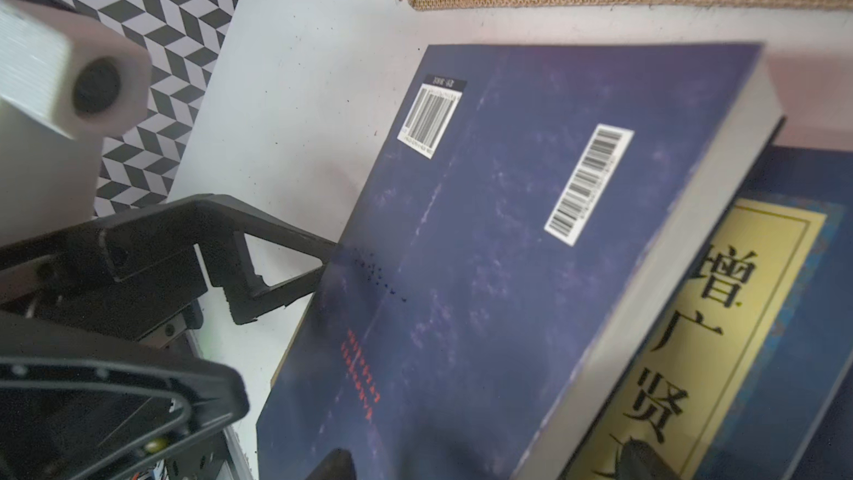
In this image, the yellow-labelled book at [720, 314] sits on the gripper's right.
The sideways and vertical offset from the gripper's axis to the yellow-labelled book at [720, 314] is 6.3 centimeters to the right and 3.6 centimeters up.
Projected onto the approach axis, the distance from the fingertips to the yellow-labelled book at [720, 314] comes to 1.3 centimeters.
